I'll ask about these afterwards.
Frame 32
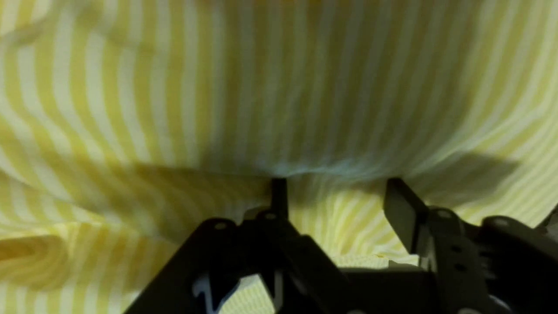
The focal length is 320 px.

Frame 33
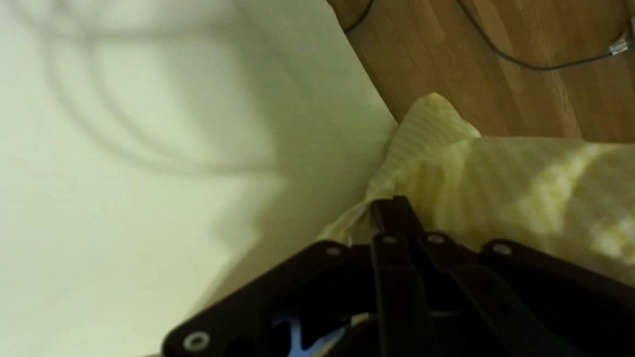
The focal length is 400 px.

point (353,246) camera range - 13.2 centimeters
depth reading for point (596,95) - 142.5 centimeters
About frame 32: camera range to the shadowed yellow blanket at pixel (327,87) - 12.0 centimeters
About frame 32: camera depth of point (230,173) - 14.0 centimeters
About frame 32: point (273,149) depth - 13.2 centimeters
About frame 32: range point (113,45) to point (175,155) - 4.3 centimeters
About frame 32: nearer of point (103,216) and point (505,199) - point (103,216)
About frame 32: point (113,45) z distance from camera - 10.1 centimeters
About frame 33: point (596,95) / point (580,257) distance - 160.1 centimeters
